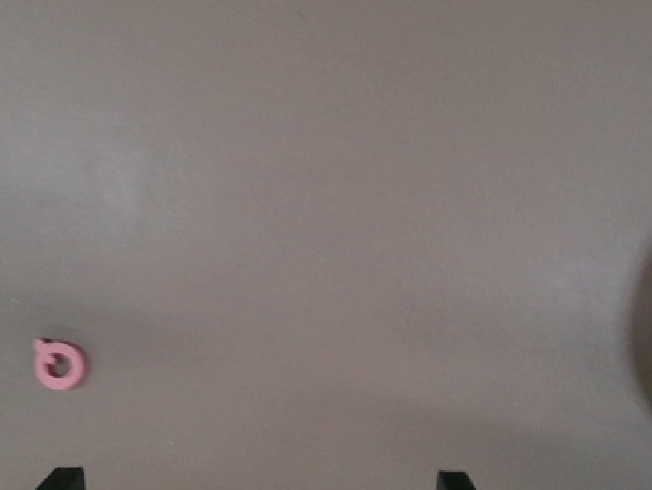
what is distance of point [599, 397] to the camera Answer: The estimated depth of point [599, 397] from the camera is 0.395 meters.
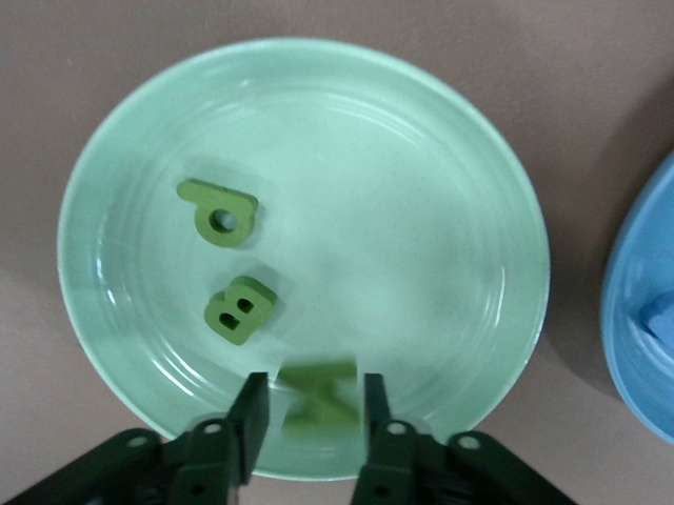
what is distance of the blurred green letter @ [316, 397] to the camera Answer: The estimated depth of the blurred green letter @ [316, 397] from the camera is 0.174 meters.
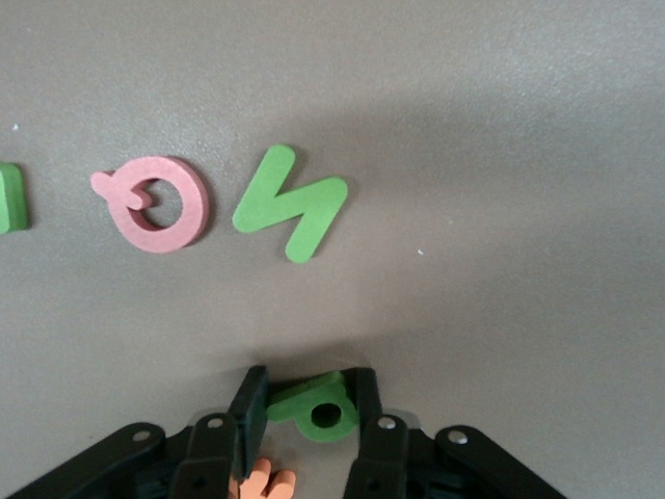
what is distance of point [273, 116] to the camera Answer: The estimated depth of point [273, 116] from the camera is 0.134 meters.
